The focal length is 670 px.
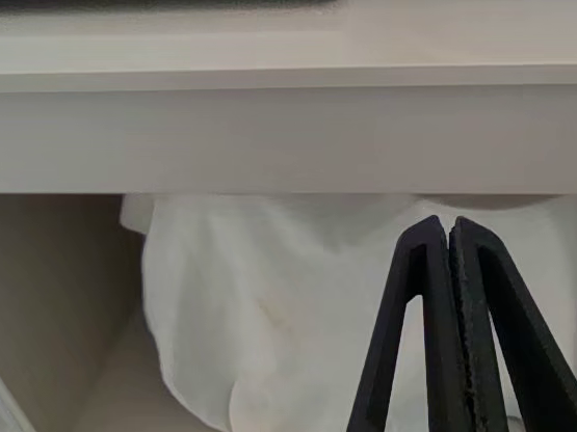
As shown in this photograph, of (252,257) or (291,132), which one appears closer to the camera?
(291,132)

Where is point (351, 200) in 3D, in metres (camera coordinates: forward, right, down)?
(0.653, 0.062, -0.014)

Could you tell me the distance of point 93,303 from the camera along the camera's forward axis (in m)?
0.930

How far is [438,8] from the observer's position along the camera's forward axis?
1.637 feet

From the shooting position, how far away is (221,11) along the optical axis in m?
0.539

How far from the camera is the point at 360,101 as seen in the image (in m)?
0.454

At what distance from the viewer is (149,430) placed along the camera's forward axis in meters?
0.839

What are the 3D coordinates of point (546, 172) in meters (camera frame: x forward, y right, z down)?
(0.462, 0.182, -0.031)

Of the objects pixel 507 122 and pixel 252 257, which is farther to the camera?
pixel 252 257

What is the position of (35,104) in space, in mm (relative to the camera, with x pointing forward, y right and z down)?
(509, -172, -76)

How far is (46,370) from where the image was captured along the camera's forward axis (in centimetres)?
82.3

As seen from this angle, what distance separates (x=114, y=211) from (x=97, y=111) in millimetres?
502

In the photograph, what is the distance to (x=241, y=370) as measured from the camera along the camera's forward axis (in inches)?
30.41

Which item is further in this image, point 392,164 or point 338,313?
point 338,313

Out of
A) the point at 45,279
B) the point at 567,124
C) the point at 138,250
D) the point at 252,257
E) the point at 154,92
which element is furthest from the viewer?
the point at 138,250

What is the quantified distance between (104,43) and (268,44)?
0.120 m

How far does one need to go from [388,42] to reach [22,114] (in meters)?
0.263

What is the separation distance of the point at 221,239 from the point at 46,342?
280 millimetres

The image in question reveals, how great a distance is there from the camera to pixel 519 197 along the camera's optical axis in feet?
1.973

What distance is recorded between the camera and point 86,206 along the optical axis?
0.923 m

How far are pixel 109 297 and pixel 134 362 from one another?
9.9 cm

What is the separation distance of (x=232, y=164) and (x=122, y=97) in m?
0.085

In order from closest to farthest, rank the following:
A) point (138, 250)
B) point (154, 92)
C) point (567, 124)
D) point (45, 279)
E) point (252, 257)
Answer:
1. point (567, 124)
2. point (154, 92)
3. point (252, 257)
4. point (45, 279)
5. point (138, 250)
